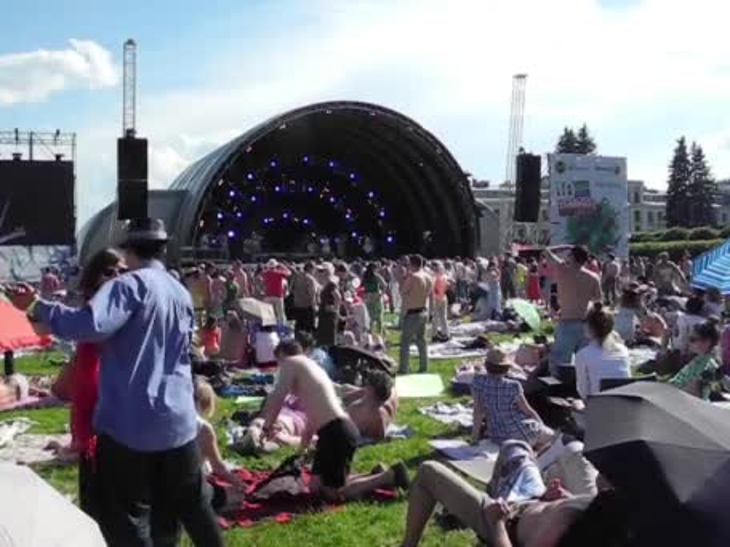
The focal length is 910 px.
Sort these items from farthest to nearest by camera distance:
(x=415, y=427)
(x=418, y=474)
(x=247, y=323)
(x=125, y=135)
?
(x=125, y=135) > (x=247, y=323) > (x=415, y=427) > (x=418, y=474)

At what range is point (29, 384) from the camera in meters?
10.8

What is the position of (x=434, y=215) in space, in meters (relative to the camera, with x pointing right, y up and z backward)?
(2.84, 2.39, -37.53)

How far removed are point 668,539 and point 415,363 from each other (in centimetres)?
1040

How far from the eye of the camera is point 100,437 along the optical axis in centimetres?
377

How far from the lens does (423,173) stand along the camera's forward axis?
36753 mm

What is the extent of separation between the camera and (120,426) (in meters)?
3.70

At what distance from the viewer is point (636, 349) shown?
44.6 ft

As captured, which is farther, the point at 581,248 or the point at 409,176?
the point at 409,176

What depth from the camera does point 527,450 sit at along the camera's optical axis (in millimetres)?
4746

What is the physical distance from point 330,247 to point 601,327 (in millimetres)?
35866

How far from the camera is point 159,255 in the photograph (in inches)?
155

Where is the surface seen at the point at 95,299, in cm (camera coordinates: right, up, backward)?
(-107, -10, -356)

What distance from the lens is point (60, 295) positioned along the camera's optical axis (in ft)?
44.2

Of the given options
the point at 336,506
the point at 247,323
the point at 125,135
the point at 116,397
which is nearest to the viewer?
the point at 116,397

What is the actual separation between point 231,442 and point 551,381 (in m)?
2.83

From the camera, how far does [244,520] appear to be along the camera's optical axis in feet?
18.7

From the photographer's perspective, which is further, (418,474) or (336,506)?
(336,506)

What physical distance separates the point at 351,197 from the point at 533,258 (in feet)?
47.6

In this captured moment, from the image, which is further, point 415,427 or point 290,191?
point 290,191

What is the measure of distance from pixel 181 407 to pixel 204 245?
1324 inches

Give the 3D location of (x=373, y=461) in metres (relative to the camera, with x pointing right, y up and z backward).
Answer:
(0.07, -1.50, -7.31)

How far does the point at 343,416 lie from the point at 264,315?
744 cm
